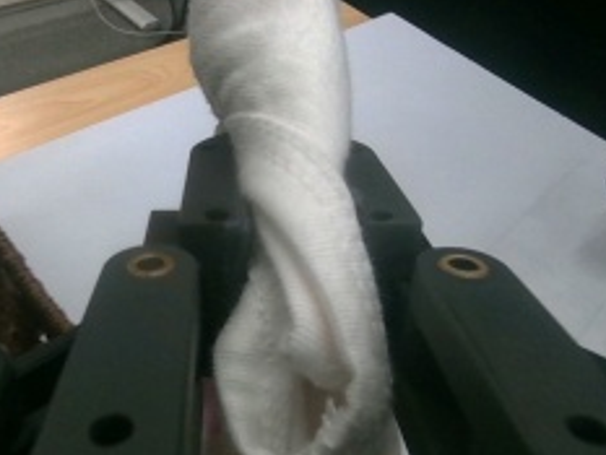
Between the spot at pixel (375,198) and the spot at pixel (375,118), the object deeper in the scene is the spot at pixel (375,118).
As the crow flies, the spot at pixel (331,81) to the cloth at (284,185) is 2.7 cm.
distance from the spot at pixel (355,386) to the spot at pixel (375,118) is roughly 52.5 cm
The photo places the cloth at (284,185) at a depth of 9.2 cm.
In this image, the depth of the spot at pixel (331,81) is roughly 10.7 cm.
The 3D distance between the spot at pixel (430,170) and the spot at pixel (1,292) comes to 39.8 cm.
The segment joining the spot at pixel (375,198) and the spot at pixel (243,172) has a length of 2.3 cm.
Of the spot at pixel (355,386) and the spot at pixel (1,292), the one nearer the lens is the spot at pixel (355,386).
